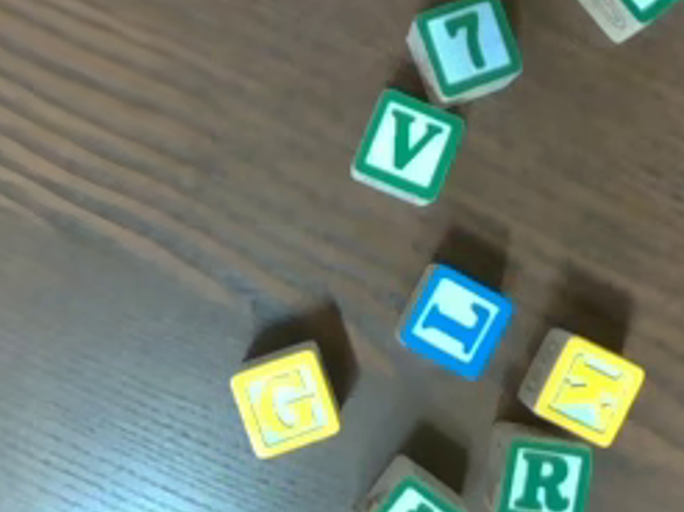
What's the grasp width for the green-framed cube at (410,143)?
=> Around 3.0 cm
